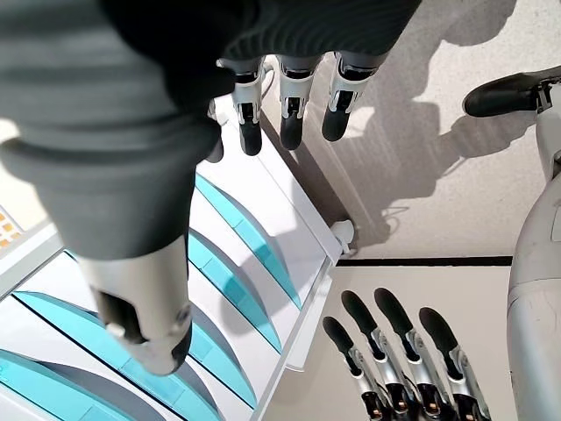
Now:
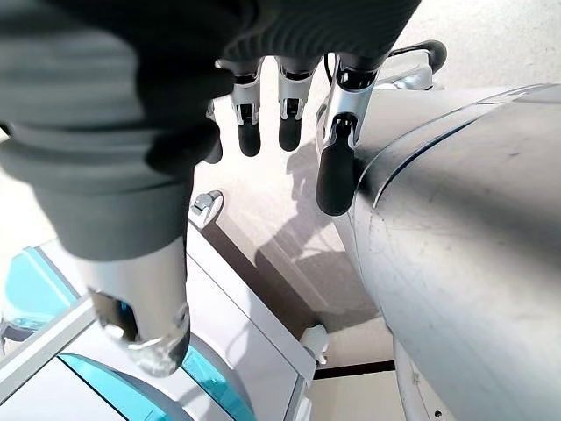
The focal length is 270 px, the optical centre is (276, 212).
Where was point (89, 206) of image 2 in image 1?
on the gripper
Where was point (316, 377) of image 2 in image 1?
[333, 265]
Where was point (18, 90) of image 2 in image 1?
on the gripper
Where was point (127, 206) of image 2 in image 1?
on the gripper
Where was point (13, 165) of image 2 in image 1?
on the gripper
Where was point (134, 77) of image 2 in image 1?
on the gripper
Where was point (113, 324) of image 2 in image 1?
on the gripper
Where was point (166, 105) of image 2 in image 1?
on the gripper
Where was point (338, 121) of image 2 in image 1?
moved
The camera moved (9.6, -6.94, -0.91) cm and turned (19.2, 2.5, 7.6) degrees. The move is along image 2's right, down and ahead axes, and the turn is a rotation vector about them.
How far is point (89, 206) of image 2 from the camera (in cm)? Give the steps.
Same point in image 1: it moves with the camera, so can't triangulate
Depth by eye ≈ 5.0 cm
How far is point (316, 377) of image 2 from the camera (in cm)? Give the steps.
Same point in image 1: (333, 265)
Lens distortion: small
Without the rotation = (333, 265) rotated by (-19.2, -2.5, -7.6) degrees = (341, 360)
Shift in x = 341 − 316 = 25 px
Pixels from centre = 341 − 276 = 65 px
Depth = (focal length × move right − pixels from centre × move ahead) ÷ shift = (270 × 9.6 − 65 × (-0.91)) ÷ 25 = (2592 − (-59.15)) ÷ 25 = 2651.15 ÷ 25 = 106.0 cm
